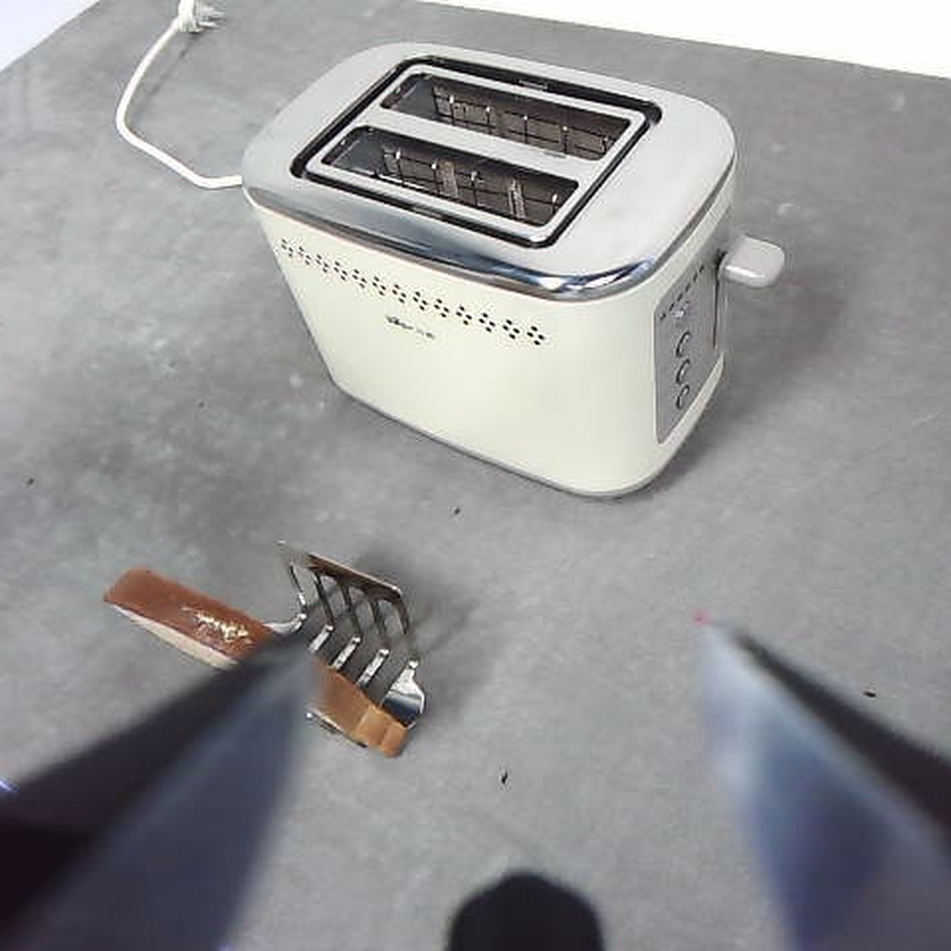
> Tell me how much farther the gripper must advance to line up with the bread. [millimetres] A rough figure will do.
Approximately 212 millimetres.
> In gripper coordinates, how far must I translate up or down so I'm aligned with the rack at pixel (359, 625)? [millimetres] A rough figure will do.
182 millimetres down.
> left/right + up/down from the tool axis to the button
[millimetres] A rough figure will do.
118 millimetres to the right, 11 millimetres up.
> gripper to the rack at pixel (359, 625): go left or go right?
Left.
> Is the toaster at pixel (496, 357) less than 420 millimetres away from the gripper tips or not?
Yes.
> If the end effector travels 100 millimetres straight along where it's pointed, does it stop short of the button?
Yes.
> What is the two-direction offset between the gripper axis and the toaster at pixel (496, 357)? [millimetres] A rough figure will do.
7 millimetres to the left, 34 millimetres down.
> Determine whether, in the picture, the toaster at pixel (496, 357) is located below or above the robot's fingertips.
Above.
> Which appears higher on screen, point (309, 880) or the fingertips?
The fingertips.
